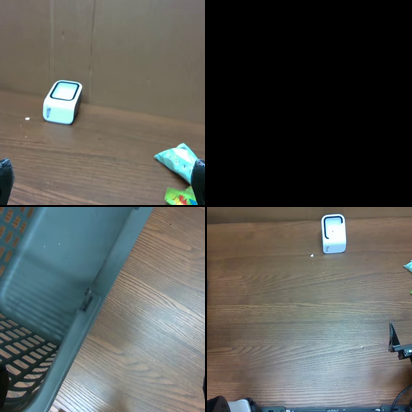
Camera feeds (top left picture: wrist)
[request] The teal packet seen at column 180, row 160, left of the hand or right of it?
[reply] Right.
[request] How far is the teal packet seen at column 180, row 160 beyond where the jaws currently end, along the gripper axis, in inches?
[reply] 8.3 inches.
